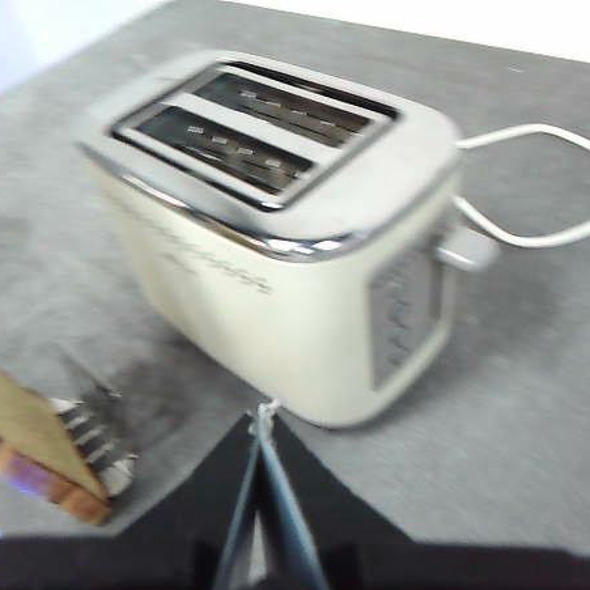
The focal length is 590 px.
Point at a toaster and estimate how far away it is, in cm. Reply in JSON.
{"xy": [293, 232], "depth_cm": 29.8}
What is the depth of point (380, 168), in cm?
32.1
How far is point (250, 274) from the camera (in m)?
0.323
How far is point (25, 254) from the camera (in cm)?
61.5
